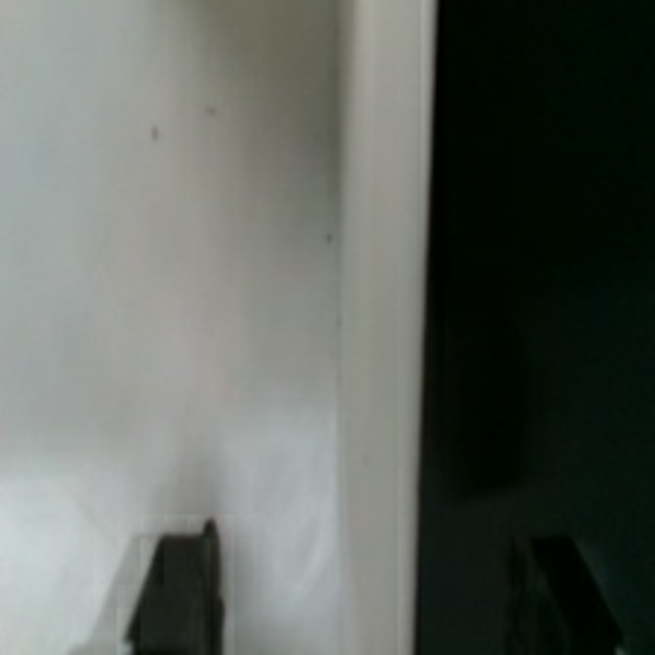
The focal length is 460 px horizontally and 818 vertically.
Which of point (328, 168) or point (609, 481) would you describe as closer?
point (328, 168)

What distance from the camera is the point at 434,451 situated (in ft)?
0.26

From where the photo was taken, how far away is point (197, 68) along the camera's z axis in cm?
6.4

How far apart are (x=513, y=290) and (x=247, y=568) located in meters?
0.05

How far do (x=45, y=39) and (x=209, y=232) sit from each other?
0.03 m

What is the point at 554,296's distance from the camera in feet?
0.25

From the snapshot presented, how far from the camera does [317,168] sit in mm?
68

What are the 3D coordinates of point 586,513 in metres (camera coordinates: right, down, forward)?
(0.049, 0.021, 0.090)

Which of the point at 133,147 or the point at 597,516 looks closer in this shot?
the point at 133,147

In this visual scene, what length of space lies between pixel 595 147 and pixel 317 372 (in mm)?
53

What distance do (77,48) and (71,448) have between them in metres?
0.04

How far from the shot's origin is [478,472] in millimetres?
82

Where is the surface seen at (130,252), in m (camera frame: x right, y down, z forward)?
(-0.030, -0.006, 0.068)

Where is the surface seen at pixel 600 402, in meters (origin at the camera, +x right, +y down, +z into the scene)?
(0.051, 0.009, 0.089)

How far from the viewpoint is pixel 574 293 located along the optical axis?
0.253 ft

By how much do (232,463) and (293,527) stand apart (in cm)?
1.3

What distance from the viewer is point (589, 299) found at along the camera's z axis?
80 mm

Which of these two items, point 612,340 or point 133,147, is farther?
point 612,340

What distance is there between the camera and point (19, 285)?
6.7cm

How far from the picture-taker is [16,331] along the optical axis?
0.07 m

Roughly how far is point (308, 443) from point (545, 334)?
4.1cm
